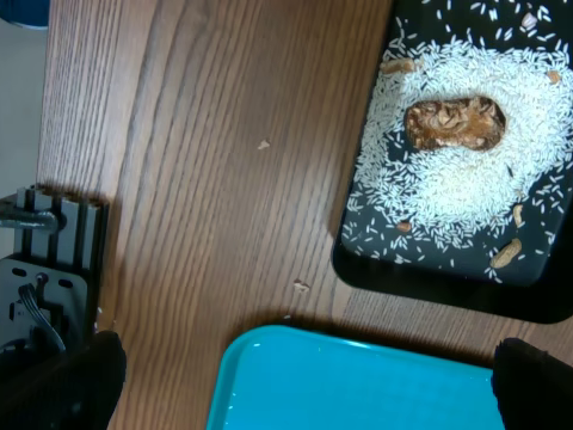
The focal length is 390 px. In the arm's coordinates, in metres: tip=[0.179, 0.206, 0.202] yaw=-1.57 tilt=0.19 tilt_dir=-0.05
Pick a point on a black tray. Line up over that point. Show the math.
Black tray: at (541, 298)
Going straight down, the gripper lands at: (306, 189)
Gap right in the picture ≈ 0.187 m
Gap up in the picture ≈ -0.082 m
Picture right, in the arm's axes = (cos(yaw), sin(yaw)) = (cos(-1.57), sin(-1.57)) = (0.001, -1.000)
Picture up, in the arm's axes = (-sin(yaw), cos(yaw)) = (1.000, 0.001)
Move = gap right × picture right + gap up × picture up = 0.187 × (0.001, -1.000) + (-0.082) × (1.000, 0.001) = (-0.082, -0.187) m
New position = tip + move = (0.179, 0.206) + (-0.082, -0.187) = (0.097, 0.019) m
Length of the move = √((-0.082)² + (-0.187)²) = 0.204 m
Lined up before moving (within 0.02 m)? 0.204 ≥ 0.02, so no
